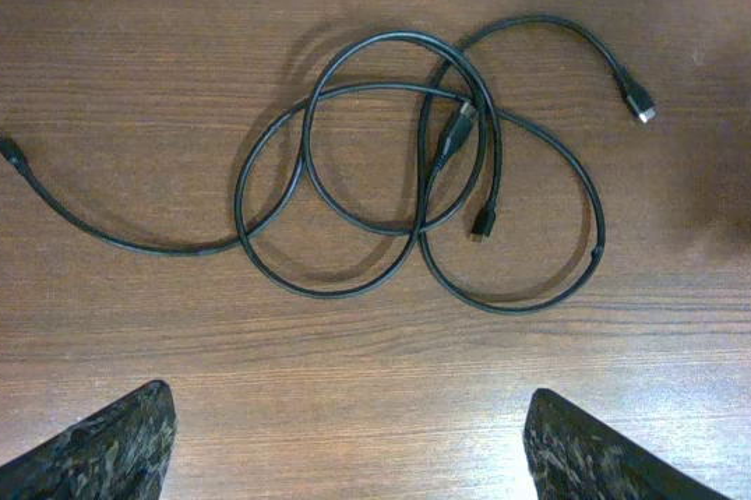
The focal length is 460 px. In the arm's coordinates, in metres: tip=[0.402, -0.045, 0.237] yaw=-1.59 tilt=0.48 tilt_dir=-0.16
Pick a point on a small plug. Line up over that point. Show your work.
Small plug: at (6, 145)
Where the gripper would land: (334, 300)
Error right in the image ≈ -0.232 m
Error up in the image ≈ 0.109 m
Image right, in the arm's axes = (cos(yaw), sin(yaw)) = (cos(-1.59), sin(-1.59)) = (-0.019, -1.000)
Image up, in the arm's axes = (-sin(yaw), cos(yaw)) = (1.000, -0.019)
Move = error right · image right + error up · image up = -0.232 · (-0.019, -1.000) + 0.109 · (1.000, -0.019) = (0.113, 0.230) m
Target = tip + move = (0.402, -0.045) + (0.113, 0.230) = (0.515, 0.185) m
Length of the move = √(0.113² + 0.230²) = 0.256 m
Lined up before the move (within 0.02 m)? 0.256 ≥ 0.02, so no
